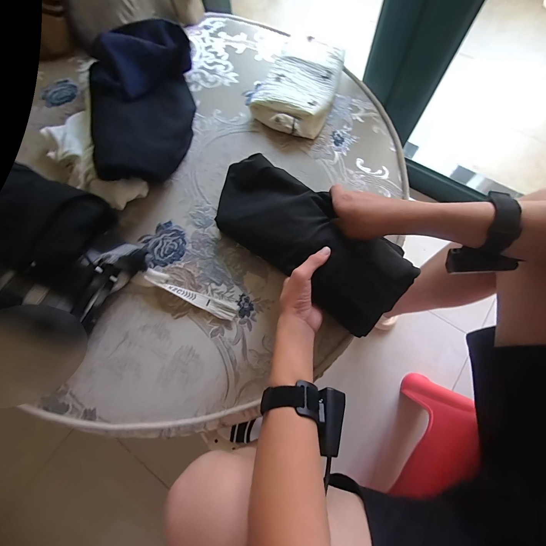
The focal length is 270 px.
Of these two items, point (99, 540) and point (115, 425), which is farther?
point (99, 540)

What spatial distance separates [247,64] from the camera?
1.831 ft

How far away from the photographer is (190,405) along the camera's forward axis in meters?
0.384

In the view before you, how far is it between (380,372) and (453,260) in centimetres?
57.1

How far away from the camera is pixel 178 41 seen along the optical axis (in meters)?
0.494

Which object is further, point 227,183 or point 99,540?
point 99,540

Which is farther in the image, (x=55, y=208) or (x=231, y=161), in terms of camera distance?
(x=231, y=161)

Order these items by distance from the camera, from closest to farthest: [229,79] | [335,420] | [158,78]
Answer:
[335,420] < [158,78] < [229,79]

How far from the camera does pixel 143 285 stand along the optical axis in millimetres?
419

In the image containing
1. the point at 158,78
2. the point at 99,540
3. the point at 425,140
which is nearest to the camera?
the point at 158,78

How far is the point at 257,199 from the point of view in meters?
0.412

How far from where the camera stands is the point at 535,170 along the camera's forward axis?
1.019 metres

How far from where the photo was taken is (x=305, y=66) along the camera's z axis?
523 millimetres

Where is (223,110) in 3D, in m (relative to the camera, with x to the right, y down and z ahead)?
(-0.095, -0.315, 0.523)

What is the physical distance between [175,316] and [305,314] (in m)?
0.199

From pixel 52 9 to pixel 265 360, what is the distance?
811 millimetres

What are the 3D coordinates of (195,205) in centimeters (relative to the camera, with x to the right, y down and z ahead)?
(-13.2, -11.6, 46.3)

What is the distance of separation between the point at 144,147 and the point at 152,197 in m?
0.081

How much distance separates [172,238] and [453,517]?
551 millimetres

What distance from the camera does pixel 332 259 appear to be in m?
0.370

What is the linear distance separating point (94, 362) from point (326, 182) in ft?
1.514

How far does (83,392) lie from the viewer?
0.390 meters

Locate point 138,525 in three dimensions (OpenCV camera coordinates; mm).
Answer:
(-449, 843, 903)
